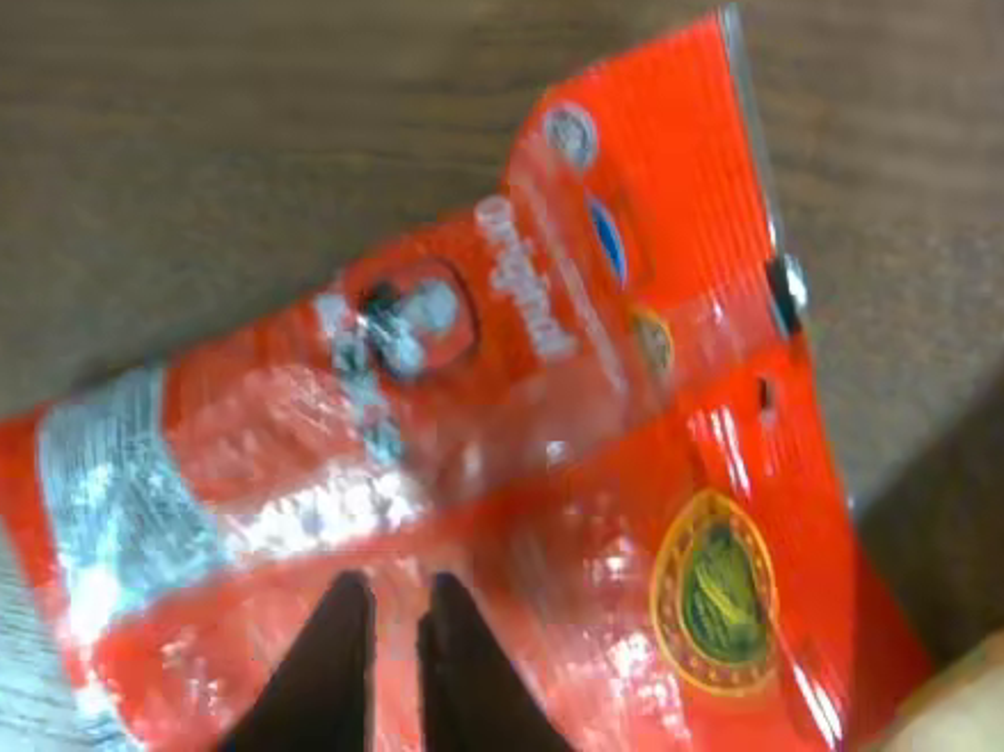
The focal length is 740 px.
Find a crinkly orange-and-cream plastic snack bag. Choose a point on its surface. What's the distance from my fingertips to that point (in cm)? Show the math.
Where the fingertips would meet: pixel (392, 610), depth ≈ 9.5 cm
Crinkly orange-and-cream plastic snack bag: pixel (515, 417), depth ≈ 11.6 cm
Ahead = object depth - fingertip depth = 11.6 - 9.5 = 2.1 cm
Right of the fingertips ≈ 1.9 cm
Down from the fingertips ≈ -2.2 cm
Distance = √(ahead² + right² + down²) = √(2.1² + 1.9² + (-2.2)²) = 3.6 cm
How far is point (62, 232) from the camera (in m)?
0.176
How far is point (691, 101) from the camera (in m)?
0.109
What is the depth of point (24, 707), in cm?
17.8
